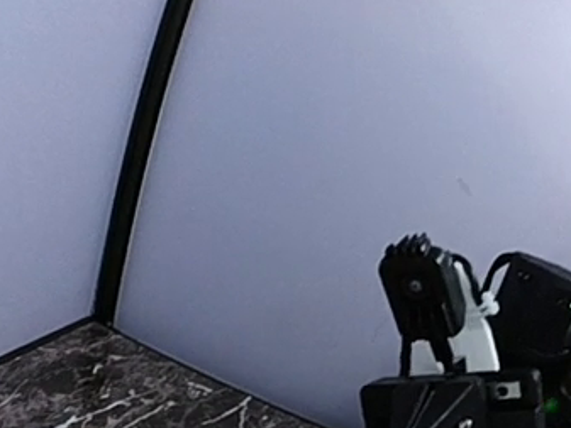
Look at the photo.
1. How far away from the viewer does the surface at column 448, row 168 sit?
0.780 m
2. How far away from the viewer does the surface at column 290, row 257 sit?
0.878 m
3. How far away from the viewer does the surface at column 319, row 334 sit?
0.874 m
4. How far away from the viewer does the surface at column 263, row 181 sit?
0.880 m
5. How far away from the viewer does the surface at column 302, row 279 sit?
0.874 m
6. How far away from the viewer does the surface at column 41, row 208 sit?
0.781 m
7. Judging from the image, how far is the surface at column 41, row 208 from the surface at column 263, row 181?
0.331 m
